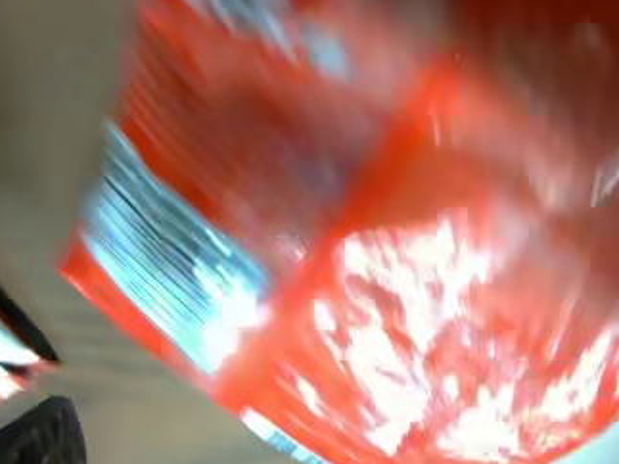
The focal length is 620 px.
distant one of point x=514, y=18, point x=217, y=246 - point x=217, y=246
closer one (point x=508, y=426, point x=62, y=14) - point x=508, y=426
range to point x=529, y=386 - 3.3 in
